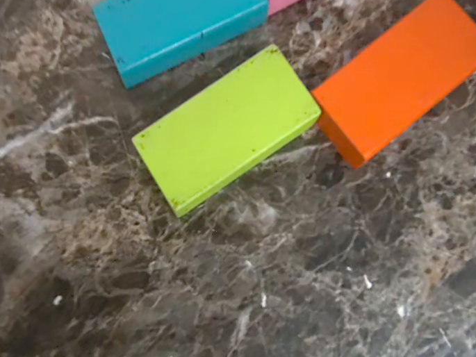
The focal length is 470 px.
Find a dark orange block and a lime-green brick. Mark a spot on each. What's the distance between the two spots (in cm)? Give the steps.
Dark orange block: at (432, 49), depth ≈ 16.3 cm
Lime-green brick: at (251, 112), depth ≈ 16.3 cm
Difference across the image ≈ 6.7 cm
Depth difference = 16.3 - 16.3 = 0.0 cm
Total distance = √(difference across the image² + depth difference²) = √(6.7² + 0.0²) = 6.7 cm
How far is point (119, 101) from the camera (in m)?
0.182
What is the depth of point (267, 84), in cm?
16.5
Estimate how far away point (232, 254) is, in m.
0.169
